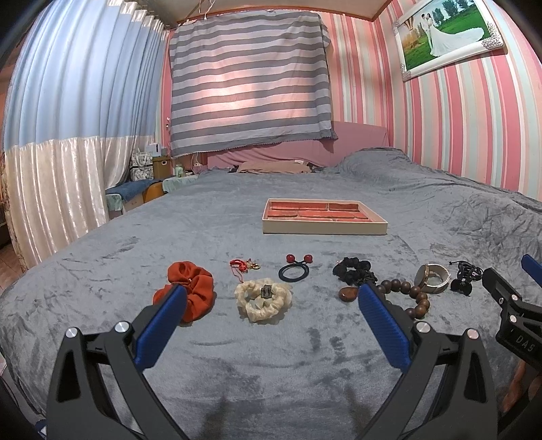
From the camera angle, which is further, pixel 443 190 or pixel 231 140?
pixel 231 140

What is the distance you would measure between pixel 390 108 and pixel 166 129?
2632 millimetres

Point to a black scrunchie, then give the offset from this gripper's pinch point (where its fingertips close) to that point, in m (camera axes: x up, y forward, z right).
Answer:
(354,273), offset (-0.047, 0.177, 0.132)

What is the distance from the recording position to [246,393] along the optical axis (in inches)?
5.56

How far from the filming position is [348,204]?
2.345 ft

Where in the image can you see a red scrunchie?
(190, 288)

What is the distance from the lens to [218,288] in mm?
305

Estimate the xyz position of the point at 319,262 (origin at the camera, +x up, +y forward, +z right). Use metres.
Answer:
(-0.074, 0.375, 0.089)

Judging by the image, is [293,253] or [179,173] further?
[179,173]

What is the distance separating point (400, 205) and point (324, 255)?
22.01 inches

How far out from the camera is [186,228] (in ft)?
1.805

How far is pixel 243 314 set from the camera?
25.1cm

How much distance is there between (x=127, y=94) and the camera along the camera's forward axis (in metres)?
1.464

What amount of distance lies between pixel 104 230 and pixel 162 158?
6.108ft

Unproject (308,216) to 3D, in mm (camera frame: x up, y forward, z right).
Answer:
(17, 648, 114)

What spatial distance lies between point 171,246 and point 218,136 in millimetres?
1840

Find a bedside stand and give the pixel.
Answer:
(134,193)

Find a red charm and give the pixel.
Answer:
(242, 266)

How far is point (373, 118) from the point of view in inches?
79.09

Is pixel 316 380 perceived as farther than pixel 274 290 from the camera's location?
No

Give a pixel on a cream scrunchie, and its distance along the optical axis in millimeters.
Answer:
(264,299), 269 millimeters

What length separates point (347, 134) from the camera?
78.27 inches
